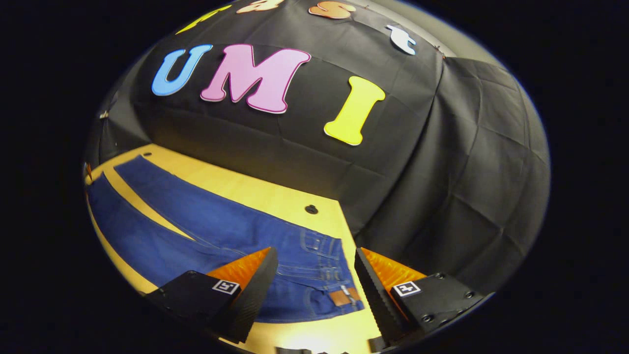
* **depth reading for the spot at (450, 177):** 0.483 m
* **less depth (the spot at (404, 108) vs the spot at (231, 108)):** the spot at (231, 108)
* **the spot at (299, 296) compared to the spot at (336, 264), nearer:** the spot at (299, 296)
* **the spot at (279, 231) z distance from camera:** 0.392 m
* **estimated depth of the spot at (391, 87):** 0.433 m
* **3D distance between the spot at (404, 108) and the spot at (231, 108):** 0.627 m
